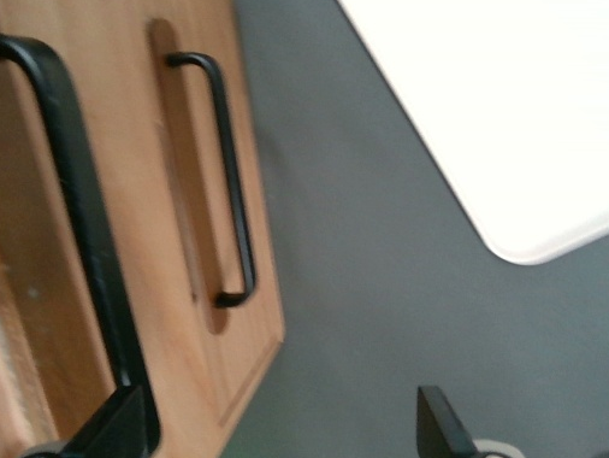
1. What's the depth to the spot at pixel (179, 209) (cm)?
28.1 cm
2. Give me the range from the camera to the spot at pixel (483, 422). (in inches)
17.8 in
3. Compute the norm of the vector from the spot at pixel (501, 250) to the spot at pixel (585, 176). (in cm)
8.6 cm
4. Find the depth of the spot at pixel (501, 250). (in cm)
39.4 cm
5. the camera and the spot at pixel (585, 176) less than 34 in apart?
yes
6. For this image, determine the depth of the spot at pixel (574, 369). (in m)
0.413 m
